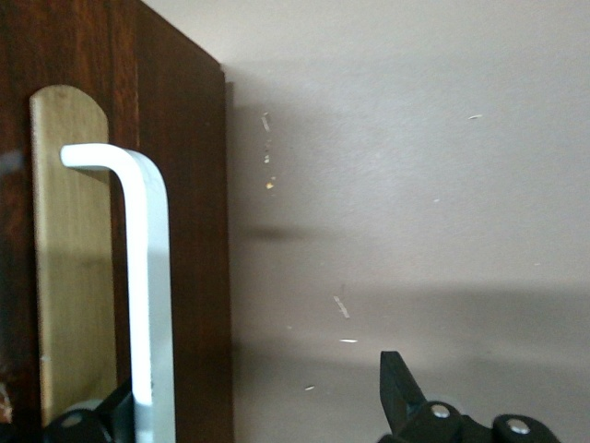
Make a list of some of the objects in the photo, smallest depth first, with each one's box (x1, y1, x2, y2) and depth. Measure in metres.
white metal handle: [61, 143, 175, 443], 0.119 m
brown wooden door: [0, 0, 232, 442], 0.190 m

